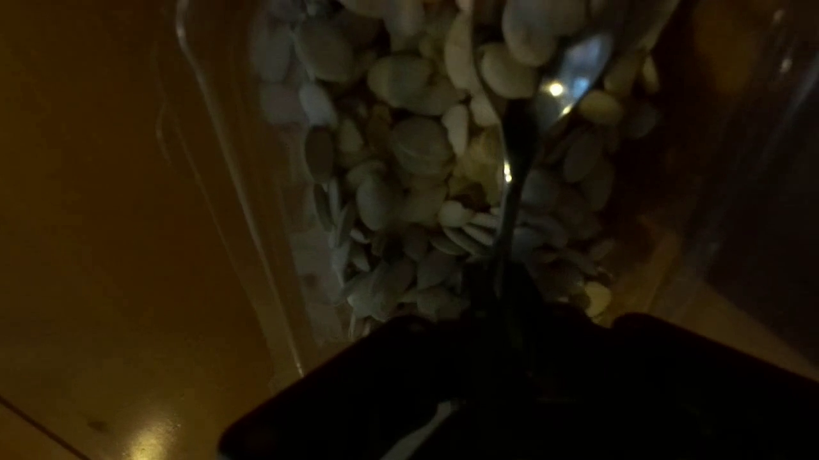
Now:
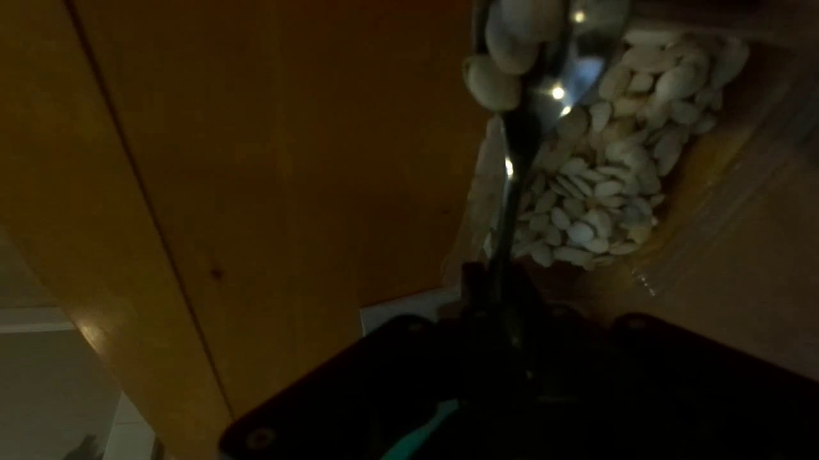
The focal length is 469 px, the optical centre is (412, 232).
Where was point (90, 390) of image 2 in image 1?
out of view
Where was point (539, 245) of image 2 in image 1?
hidden
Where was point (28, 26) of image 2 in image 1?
out of view
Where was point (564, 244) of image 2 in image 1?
hidden
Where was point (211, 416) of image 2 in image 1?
out of view
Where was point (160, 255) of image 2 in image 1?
[19, 418]
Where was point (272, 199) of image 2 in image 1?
[111, 336]
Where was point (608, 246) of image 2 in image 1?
hidden
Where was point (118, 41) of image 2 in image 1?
out of view
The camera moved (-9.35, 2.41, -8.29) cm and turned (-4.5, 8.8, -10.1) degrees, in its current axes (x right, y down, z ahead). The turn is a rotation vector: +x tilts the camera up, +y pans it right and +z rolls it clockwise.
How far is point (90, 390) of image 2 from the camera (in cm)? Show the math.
In image 1: out of view, so can't triangulate
Depth by eye: about 153.1 cm
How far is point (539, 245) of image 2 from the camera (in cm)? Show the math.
In image 1: hidden, so can't triangulate
Depth by eye: about 28.7 cm
